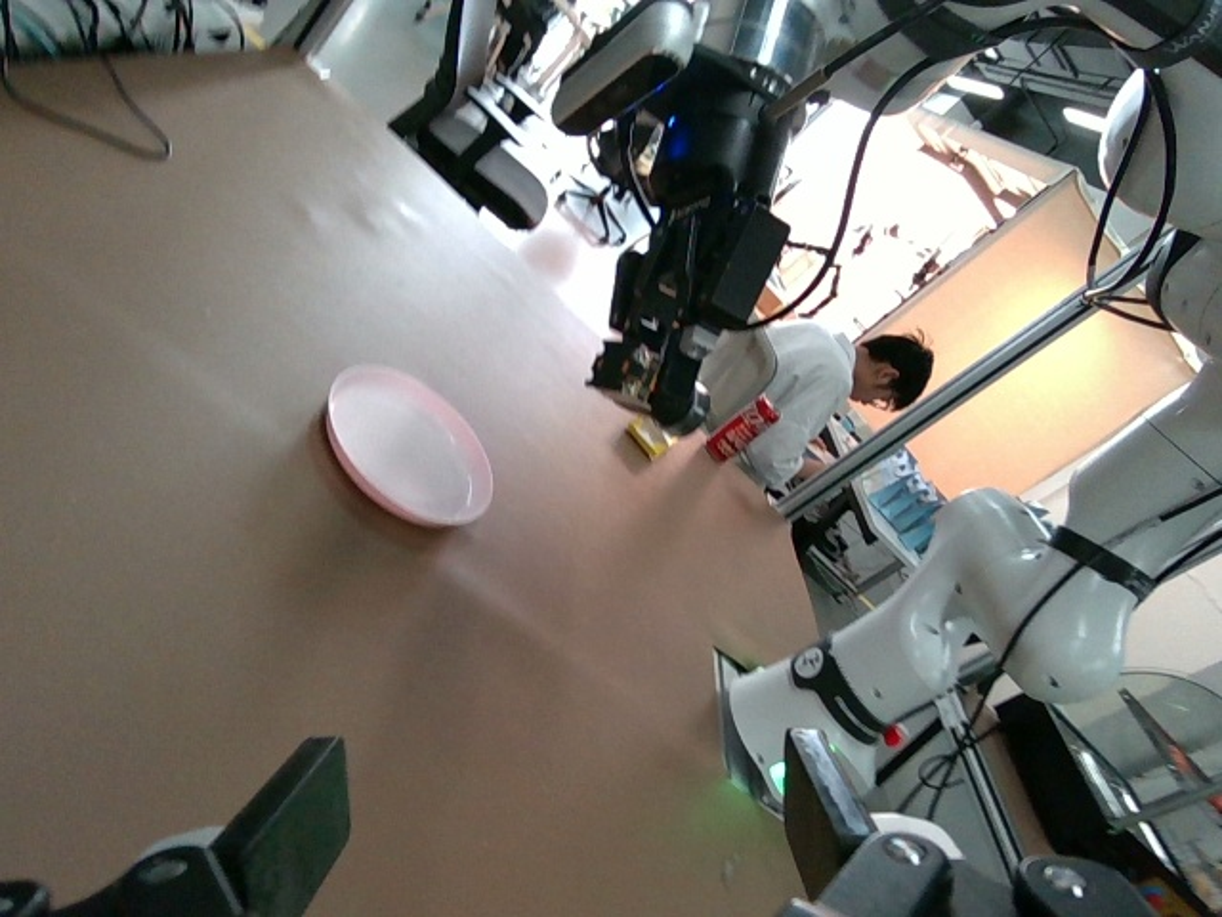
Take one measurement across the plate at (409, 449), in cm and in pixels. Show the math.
True size ≈ 19.1 cm
Opposite edges: (336, 377), (476, 518)
Apparent size = √((476 − 336)² + (518 − 377)²) = 199 px
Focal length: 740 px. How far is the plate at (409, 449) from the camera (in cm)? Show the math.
Distance from the camera = focal length × true size / apparent size = 740 × 19.1 / 199 = 71.0 cm
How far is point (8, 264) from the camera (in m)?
0.534
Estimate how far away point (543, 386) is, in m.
1.086
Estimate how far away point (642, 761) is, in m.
0.725
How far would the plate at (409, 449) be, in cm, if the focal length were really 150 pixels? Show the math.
Distance from the camera = focal length × true size / apparent size = 150 × 19.1 / 199 = 14.4 cm
